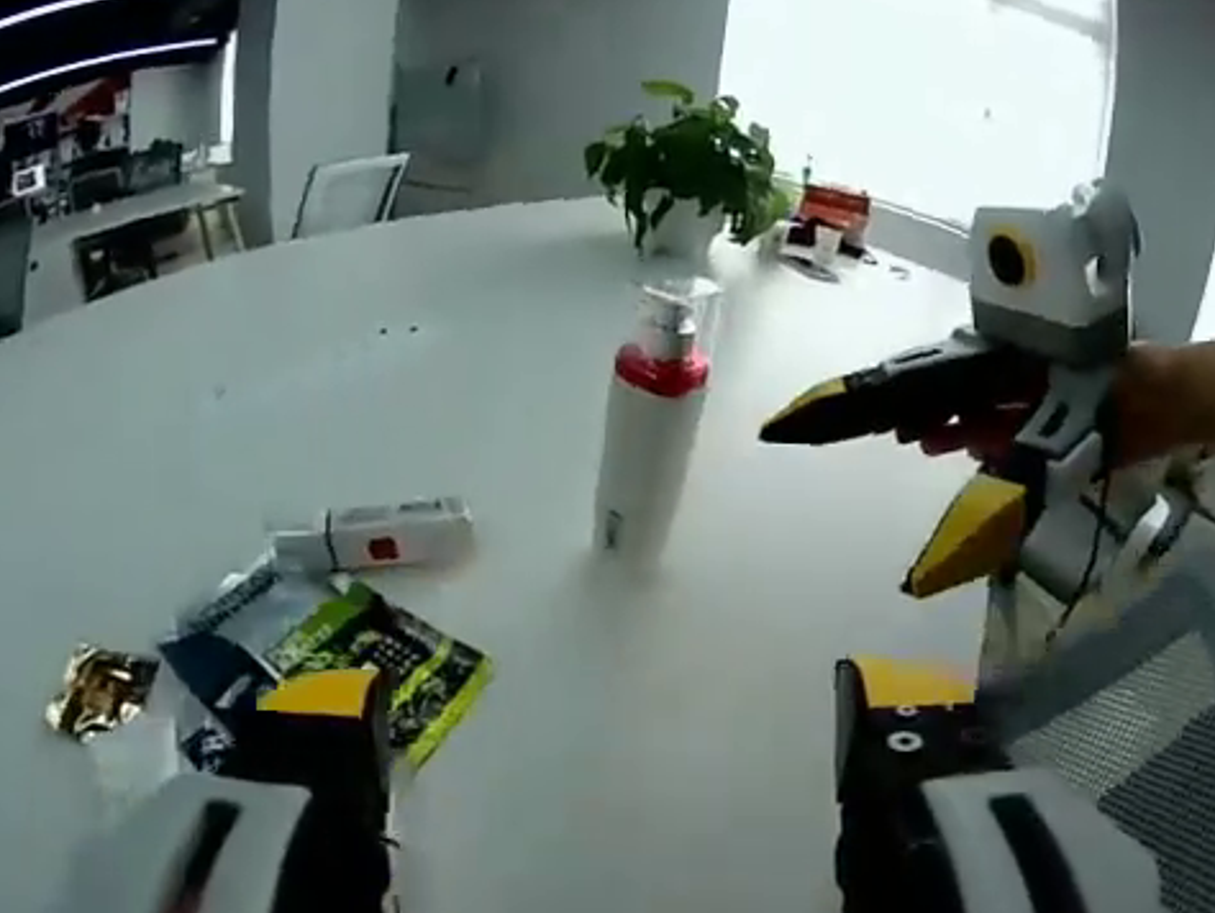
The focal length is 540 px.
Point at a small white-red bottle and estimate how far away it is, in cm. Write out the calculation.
Location: (660, 385)
Endpoints: (608, 409), (699, 426)
Size in pixels = sqrt((699 - 608)^2 + (426 - 409)^2) = 93 px
Actual size: about 4.5 cm
Distance = focal length * actual size / size in pixels = 540 * 4.5 / 93 = 26.1 cm
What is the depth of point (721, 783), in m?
0.199
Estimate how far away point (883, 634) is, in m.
0.279
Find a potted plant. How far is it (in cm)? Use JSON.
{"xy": [693, 173], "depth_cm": 87.2}
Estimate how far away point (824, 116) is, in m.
2.020
